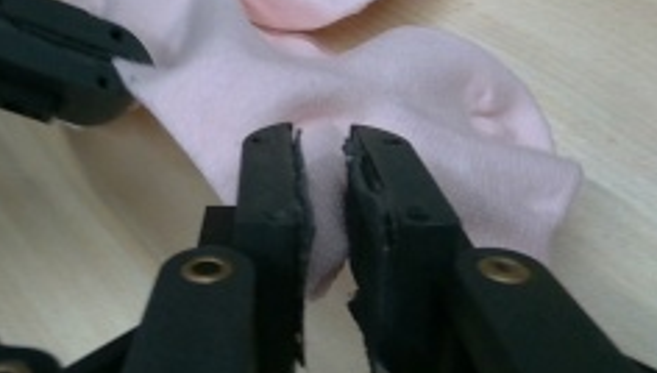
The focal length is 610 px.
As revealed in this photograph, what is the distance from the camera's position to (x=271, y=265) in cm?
7.4

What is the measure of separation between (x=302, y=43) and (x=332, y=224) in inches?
3.94

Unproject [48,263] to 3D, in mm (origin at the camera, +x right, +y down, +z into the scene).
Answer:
(-82, 23, 172)

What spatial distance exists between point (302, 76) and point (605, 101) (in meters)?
0.093

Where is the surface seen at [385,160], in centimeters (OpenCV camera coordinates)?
(0.8, -0.4, 8.8)

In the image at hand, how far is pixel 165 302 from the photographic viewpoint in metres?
0.062

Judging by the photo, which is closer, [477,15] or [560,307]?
[560,307]

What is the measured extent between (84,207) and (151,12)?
6.2 cm

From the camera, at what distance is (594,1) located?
0.169 m

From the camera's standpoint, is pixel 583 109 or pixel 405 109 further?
pixel 583 109

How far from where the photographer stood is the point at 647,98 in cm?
15.7

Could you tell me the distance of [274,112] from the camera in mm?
99

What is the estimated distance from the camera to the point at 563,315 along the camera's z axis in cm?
6.5

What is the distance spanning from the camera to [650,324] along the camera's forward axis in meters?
0.140

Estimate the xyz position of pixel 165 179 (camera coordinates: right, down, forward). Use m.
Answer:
(-0.048, -0.002, 0.175)

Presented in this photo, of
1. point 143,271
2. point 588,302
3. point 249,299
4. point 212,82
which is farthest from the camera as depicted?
point 143,271

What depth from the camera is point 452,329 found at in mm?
75

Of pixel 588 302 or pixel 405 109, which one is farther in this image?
pixel 588 302

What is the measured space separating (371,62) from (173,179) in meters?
0.073

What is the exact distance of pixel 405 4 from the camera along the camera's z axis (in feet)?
0.591

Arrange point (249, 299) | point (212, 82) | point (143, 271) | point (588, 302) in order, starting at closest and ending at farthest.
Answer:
1. point (249, 299)
2. point (212, 82)
3. point (588, 302)
4. point (143, 271)

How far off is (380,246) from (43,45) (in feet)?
0.322

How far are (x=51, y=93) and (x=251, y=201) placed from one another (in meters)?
0.084
